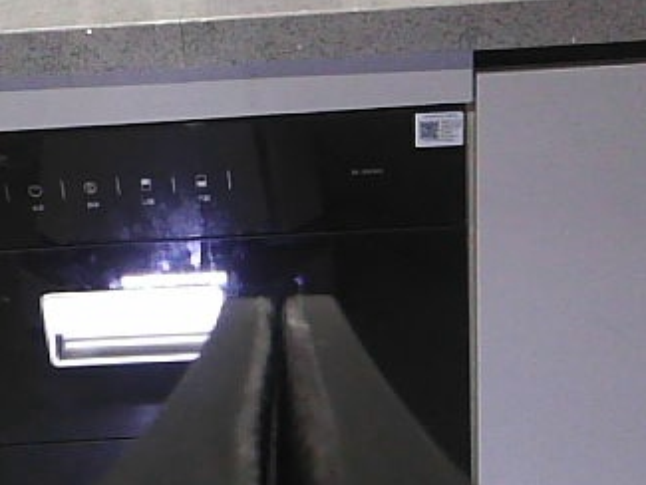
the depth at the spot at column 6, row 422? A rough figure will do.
About 0.93 m
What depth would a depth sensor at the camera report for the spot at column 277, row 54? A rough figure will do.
About 0.74 m
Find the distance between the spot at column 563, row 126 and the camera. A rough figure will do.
About 0.79 m
